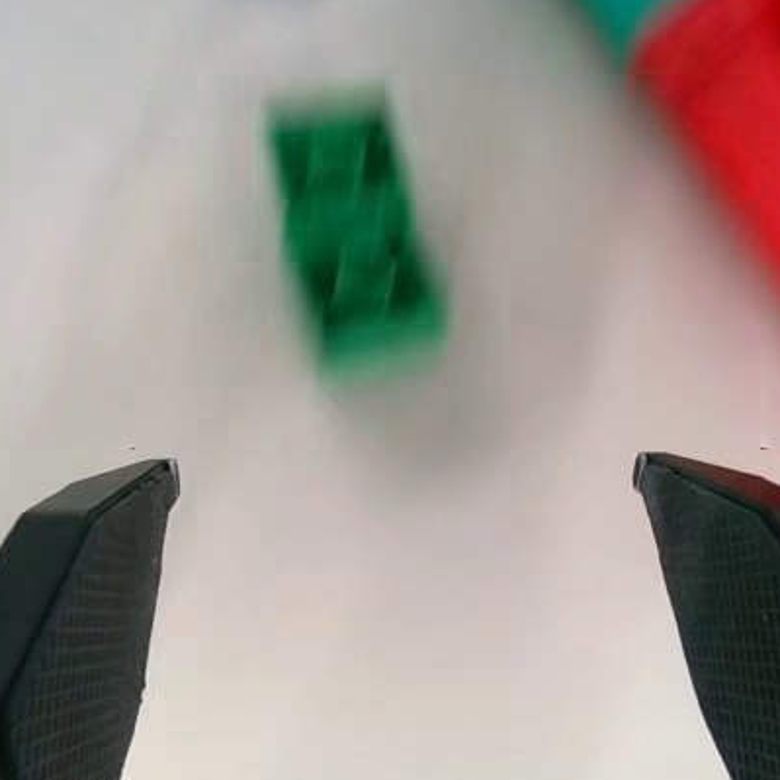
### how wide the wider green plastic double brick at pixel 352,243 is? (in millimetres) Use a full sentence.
The true width of the wider green plastic double brick at pixel 352,243 is 32 millimetres.

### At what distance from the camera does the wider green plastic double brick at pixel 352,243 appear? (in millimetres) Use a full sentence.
The distance between the lens and the wider green plastic double brick at pixel 352,243 is 189 millimetres.

